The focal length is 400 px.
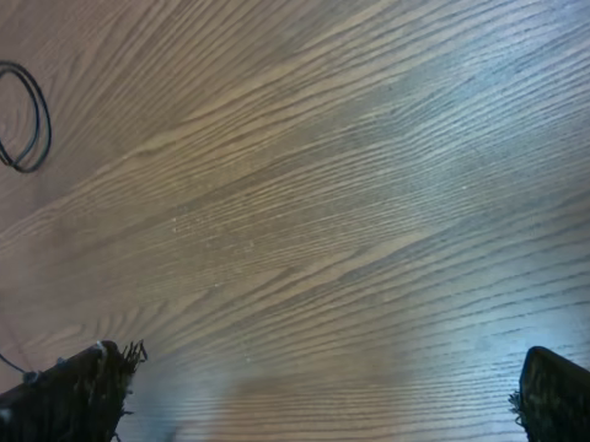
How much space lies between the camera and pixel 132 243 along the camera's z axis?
0.468 metres

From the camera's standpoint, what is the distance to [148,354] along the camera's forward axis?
50.0cm

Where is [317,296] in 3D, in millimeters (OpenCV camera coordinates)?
(21, 67, 352)

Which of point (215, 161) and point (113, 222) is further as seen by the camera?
point (113, 222)

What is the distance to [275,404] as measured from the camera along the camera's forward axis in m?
0.407

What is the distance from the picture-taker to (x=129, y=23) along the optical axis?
0.397 m

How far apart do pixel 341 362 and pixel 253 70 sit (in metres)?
0.264

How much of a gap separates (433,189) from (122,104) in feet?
1.080

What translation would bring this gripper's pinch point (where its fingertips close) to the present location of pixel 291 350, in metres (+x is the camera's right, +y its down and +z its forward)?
(-0.010, 0.089, 0.286)

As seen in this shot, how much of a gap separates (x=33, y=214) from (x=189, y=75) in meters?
0.341

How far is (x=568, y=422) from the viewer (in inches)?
2.94

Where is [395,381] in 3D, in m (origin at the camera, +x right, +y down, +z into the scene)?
(0.085, 0.135, 0.329)

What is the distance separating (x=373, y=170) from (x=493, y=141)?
0.285 ft

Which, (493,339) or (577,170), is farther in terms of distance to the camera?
(493,339)

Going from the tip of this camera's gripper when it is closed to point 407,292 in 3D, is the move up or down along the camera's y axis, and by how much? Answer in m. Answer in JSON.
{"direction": "down", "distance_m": 0.022}

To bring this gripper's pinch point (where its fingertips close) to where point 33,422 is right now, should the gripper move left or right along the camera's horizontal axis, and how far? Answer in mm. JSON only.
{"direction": "left", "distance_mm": 51}

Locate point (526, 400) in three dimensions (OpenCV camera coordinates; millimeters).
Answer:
(55, 43, 89)

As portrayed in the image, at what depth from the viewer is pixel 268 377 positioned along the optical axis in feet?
1.326

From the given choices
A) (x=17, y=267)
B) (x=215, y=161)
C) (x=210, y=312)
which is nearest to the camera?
(x=215, y=161)

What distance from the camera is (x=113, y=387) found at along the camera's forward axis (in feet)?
0.304

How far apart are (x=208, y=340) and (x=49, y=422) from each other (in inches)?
15.03

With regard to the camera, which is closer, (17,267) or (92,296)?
(92,296)

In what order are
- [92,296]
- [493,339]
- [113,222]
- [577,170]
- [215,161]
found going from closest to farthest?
[577,170] < [493,339] < [215,161] < [113,222] < [92,296]

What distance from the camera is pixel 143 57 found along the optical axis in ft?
1.303

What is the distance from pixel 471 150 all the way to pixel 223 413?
0.382 meters

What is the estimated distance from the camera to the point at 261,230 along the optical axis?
0.368m

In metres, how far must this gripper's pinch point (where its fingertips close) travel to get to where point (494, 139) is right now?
0.218
